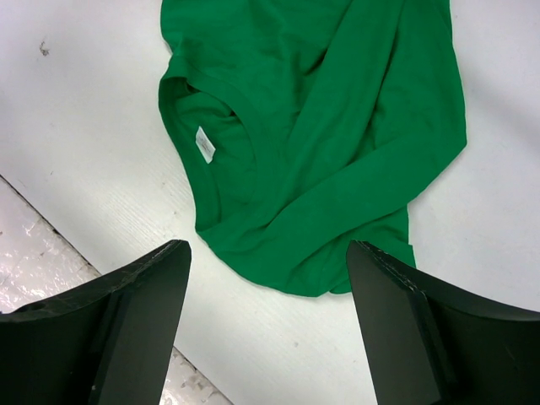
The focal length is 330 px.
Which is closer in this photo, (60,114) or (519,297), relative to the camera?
(519,297)

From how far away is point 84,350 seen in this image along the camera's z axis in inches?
2.64

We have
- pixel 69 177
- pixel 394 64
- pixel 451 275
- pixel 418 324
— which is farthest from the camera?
pixel 69 177

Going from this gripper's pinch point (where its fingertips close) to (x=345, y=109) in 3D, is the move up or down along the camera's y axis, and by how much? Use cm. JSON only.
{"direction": "up", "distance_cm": 11.2}

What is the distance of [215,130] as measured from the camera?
0.364m

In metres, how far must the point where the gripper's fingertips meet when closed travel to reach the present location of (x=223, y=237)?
0.201

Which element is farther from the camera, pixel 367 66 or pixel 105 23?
pixel 105 23

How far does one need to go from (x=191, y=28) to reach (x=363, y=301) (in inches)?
13.90

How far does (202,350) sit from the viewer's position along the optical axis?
35.6 cm

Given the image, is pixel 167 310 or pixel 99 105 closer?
pixel 167 310

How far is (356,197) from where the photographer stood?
1.048ft

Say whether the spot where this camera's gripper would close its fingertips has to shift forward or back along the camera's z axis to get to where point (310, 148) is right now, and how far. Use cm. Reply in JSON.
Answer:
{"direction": "forward", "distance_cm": 18.9}

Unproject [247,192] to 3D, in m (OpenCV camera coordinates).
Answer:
(-0.021, -0.009, 0.362)

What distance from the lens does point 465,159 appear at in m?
0.355

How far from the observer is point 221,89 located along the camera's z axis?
14.09 inches

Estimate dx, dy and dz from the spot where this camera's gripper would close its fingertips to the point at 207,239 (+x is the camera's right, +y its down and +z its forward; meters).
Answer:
(-0.061, 0.019, 0.197)

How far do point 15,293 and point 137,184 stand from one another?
183 millimetres

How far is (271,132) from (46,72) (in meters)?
0.274

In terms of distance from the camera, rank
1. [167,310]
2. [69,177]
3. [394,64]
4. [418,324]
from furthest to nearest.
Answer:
1. [69,177]
2. [394,64]
3. [167,310]
4. [418,324]

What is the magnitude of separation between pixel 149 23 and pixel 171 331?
0.376m

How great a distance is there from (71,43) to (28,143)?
127 millimetres

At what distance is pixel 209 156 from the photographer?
0.359 m

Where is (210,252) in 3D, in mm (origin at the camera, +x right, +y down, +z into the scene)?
(-61, 56, 362)

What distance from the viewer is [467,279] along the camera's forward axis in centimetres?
34.8

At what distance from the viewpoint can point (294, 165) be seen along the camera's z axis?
1.120 feet

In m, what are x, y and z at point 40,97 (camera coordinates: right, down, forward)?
(-0.264, -0.121, 0.383)

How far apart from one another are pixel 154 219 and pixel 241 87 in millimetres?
173
